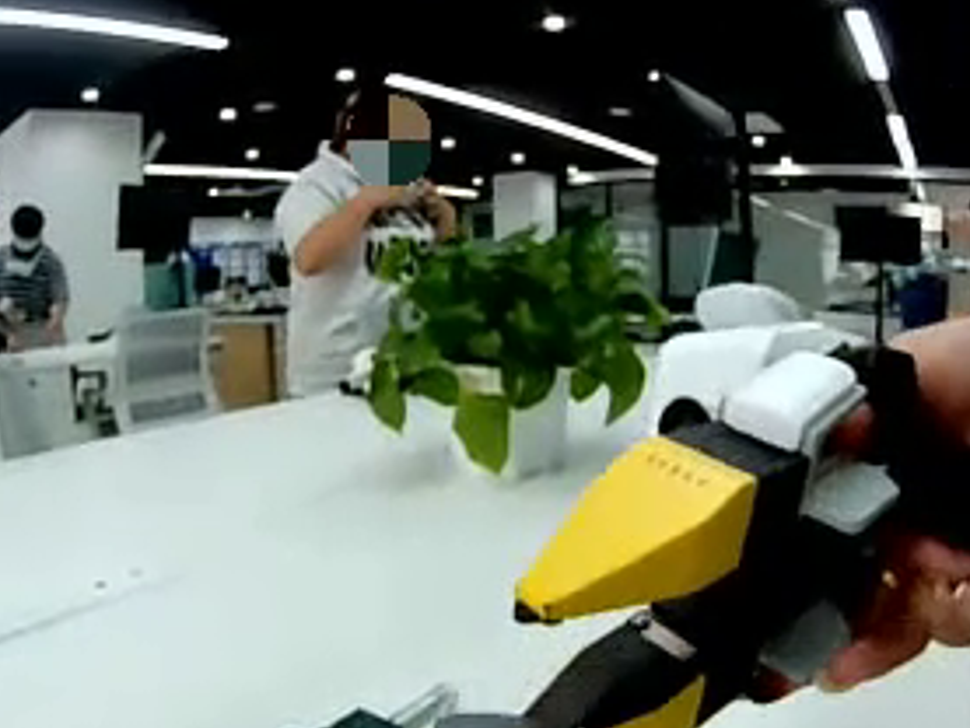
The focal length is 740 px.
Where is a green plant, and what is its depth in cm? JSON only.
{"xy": [527, 306], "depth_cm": 77.1}
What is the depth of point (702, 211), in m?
2.05
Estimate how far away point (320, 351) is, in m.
1.58
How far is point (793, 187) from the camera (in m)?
5.56
